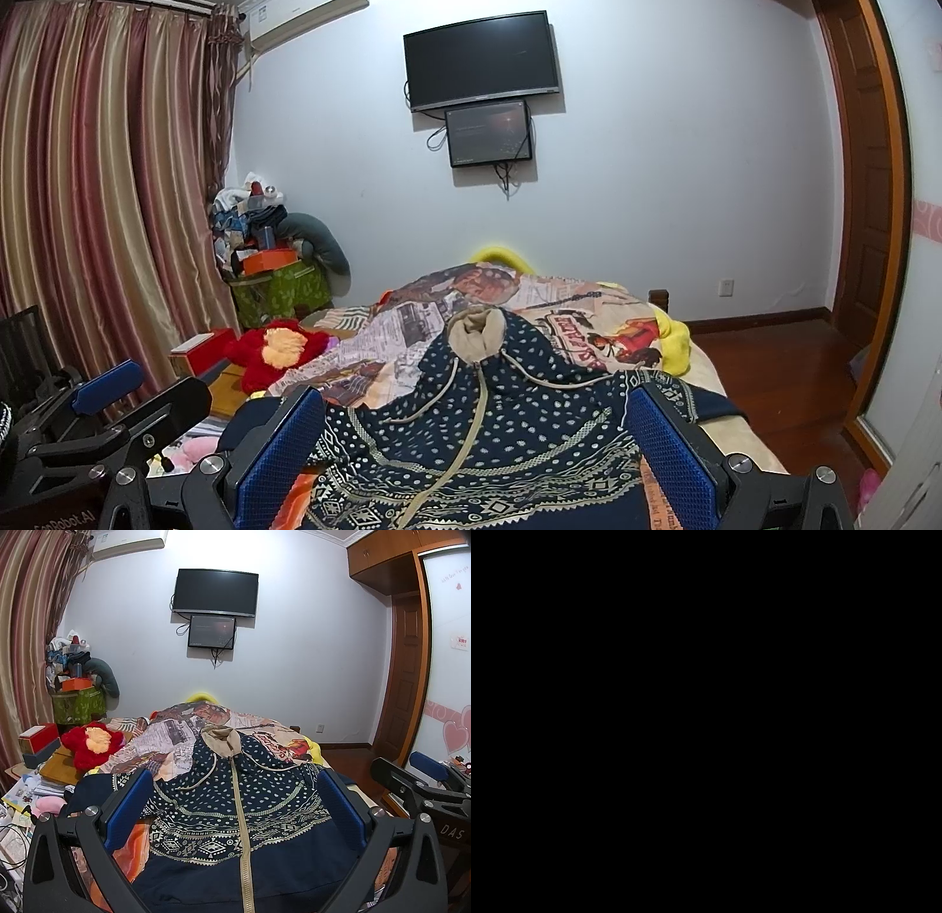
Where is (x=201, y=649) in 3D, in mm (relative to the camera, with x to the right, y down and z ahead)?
(-307, -647, 1663)

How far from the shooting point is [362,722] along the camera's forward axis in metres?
2.098

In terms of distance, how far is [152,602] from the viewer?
4.773ft

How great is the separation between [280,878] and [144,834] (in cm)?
33.1

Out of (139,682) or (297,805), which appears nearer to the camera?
(297,805)

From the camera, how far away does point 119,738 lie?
2.486 ft

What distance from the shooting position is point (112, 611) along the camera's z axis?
4.640 ft

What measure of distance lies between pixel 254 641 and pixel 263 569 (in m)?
0.758

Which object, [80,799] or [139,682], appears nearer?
[80,799]

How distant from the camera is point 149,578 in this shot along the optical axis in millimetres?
1366

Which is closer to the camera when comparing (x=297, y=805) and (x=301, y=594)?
(x=297, y=805)

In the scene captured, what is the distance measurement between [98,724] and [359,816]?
92.2 cm

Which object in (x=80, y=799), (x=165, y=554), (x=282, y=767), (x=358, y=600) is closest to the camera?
(x=80, y=799)

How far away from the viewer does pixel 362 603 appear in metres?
1.607

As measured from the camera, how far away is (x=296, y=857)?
24.2 cm

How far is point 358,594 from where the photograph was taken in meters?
1.568

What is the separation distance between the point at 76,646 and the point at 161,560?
113.4cm

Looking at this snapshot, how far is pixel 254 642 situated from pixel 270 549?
1.035 meters

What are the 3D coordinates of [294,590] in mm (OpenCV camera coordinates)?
(573, -1262, 1535)

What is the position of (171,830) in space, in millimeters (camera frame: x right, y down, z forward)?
(-147, 254, 387)

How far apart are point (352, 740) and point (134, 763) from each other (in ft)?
7.912

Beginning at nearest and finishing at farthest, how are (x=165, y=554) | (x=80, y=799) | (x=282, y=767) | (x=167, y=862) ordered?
(x=167, y=862)
(x=80, y=799)
(x=282, y=767)
(x=165, y=554)

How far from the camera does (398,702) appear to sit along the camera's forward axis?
5.476ft
